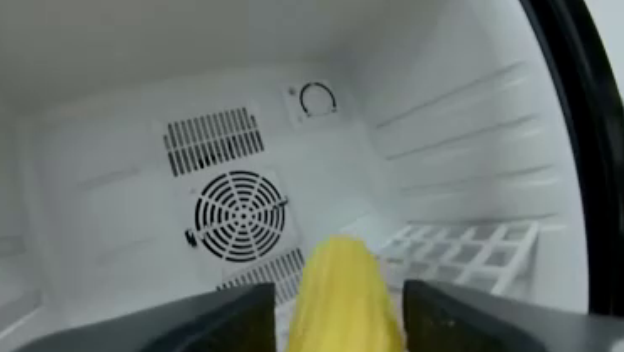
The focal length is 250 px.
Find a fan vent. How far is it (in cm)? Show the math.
Location: (241, 216)
Endpoints: (240, 170), (240, 263)
Size in pixels = 263 - 170 = 93 px
Physical size ~ 8.7 cm
Distance from the camera = focal length * physical size / size in pixels = 250 * 8.7 / 93 = 23.4 cm
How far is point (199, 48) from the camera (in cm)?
18.7
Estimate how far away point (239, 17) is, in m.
0.172
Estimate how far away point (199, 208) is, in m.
0.208
